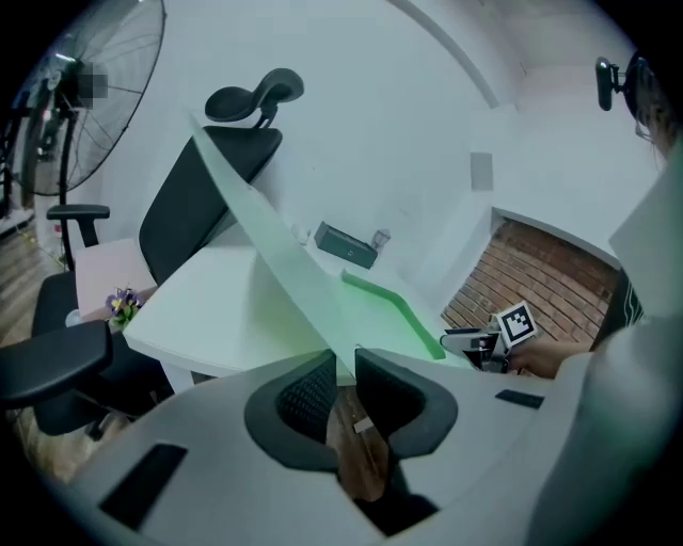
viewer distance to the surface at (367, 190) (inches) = 25.3
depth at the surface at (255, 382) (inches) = 2.4
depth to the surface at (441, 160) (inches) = 25.4
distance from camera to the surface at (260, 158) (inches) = 7.9
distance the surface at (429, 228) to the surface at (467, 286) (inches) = 17.4
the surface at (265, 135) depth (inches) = 8.8
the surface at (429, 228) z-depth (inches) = 32.4
